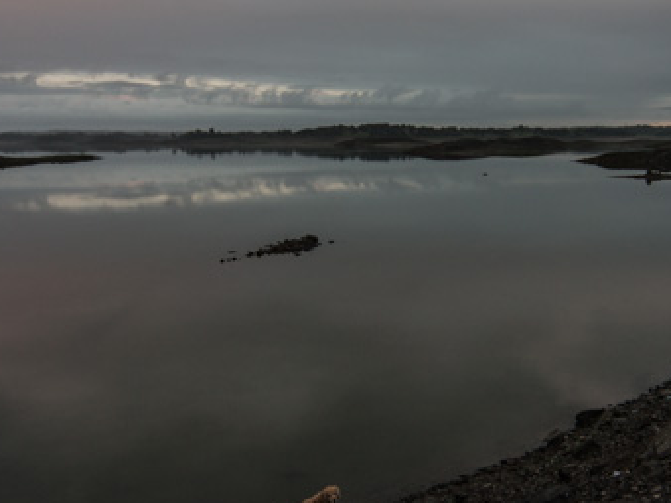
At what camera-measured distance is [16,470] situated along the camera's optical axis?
16224 mm

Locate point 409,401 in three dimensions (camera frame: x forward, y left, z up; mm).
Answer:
(18743, -2140, -4270)

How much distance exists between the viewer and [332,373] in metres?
21.3

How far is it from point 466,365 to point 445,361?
80cm

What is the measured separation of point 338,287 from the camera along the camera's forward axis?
34.5m

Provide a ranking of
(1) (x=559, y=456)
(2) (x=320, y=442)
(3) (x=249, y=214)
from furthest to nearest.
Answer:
(3) (x=249, y=214)
(2) (x=320, y=442)
(1) (x=559, y=456)

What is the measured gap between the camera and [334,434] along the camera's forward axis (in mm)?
16992

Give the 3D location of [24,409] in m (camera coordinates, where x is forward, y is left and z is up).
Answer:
(19.84, 8.47, -4.45)

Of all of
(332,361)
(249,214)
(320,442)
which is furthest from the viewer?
(249,214)

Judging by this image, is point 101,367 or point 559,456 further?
point 101,367

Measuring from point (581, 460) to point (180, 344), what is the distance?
16373 millimetres

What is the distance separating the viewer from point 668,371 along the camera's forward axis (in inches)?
771

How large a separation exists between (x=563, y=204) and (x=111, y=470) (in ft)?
208

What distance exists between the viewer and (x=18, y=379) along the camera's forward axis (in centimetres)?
2235

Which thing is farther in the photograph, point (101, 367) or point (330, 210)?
point (330, 210)

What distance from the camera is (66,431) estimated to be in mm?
18233

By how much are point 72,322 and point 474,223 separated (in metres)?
36.1

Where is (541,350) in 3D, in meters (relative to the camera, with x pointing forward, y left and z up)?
(22.55, -7.21, -3.45)

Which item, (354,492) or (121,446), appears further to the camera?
(121,446)

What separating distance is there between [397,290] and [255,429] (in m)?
16.4

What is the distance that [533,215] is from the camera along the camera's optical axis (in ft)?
200

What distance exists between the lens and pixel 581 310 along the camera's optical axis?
27519mm

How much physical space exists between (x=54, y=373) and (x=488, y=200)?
200 feet
